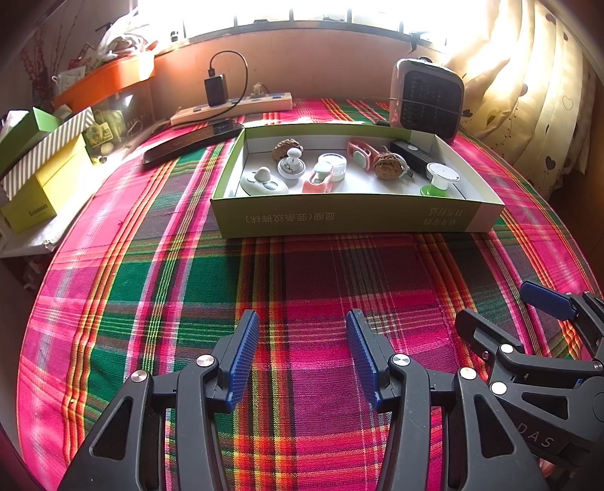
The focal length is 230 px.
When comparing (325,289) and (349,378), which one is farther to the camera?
(325,289)

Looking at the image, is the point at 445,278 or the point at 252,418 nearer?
the point at 252,418

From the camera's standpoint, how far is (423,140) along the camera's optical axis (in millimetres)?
240

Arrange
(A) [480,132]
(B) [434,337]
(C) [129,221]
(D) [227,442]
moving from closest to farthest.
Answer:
(D) [227,442], (B) [434,337], (C) [129,221], (A) [480,132]

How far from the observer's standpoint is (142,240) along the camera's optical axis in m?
0.171

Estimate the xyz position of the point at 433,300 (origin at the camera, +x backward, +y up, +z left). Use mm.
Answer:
(-132, -28, -85)

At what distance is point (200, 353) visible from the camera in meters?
0.113

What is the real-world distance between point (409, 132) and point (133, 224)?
0.325 meters

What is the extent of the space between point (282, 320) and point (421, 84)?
1.143 feet

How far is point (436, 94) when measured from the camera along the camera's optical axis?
23.2 cm

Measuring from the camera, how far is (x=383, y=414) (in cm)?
9.1

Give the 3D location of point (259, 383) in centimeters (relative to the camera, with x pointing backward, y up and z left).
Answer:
(-10.4, -6.4, 2.1)

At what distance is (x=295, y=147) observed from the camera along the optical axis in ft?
0.692

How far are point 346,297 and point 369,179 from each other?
0.133 m

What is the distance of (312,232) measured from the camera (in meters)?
0.162

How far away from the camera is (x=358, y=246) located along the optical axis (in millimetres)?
161

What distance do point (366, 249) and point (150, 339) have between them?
0.156 metres

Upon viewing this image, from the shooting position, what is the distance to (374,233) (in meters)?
0.168

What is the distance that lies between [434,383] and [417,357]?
0.049m

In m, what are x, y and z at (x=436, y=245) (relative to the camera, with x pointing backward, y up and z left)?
(-0.161, 0.009, -0.106)

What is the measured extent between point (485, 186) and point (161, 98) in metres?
0.719

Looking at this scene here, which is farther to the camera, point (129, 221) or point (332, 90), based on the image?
point (332, 90)

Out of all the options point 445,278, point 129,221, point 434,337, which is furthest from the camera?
point 129,221
